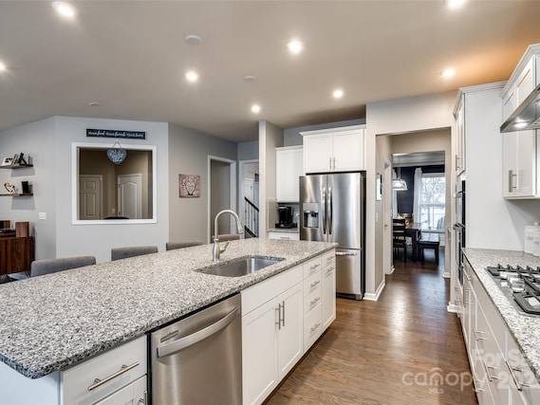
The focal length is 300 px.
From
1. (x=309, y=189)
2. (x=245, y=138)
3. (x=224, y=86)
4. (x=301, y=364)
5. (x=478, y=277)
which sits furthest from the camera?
(x=245, y=138)

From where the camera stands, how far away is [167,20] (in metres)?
2.21

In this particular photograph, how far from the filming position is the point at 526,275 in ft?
5.68

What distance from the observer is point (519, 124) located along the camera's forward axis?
180 cm

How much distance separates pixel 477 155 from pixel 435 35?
3.62 ft

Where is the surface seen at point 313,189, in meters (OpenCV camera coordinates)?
(0.63, -0.19, 4.36)

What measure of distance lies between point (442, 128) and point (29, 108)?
18.6 ft

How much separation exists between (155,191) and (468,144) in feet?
14.6

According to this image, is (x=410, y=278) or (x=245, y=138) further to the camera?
(x=245, y=138)

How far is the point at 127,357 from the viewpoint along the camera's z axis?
1.04 metres

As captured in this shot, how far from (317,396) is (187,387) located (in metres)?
1.18

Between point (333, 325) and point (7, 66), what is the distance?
13.9 ft

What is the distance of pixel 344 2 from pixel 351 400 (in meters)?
2.68

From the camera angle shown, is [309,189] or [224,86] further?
[309,189]

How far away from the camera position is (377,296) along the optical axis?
418 cm

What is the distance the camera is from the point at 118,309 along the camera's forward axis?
1220 millimetres

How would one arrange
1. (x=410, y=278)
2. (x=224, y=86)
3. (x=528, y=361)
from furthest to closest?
(x=410, y=278) > (x=224, y=86) > (x=528, y=361)

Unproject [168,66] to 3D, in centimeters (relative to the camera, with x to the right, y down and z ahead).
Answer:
(-101, -134, 297)

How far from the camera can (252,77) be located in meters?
3.23

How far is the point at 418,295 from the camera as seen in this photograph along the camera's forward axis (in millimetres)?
4264

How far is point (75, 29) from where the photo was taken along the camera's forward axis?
2311 millimetres

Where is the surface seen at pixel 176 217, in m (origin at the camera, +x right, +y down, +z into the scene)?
(-1.66, 0.27, 5.30)

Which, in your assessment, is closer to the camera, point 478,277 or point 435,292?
point 478,277
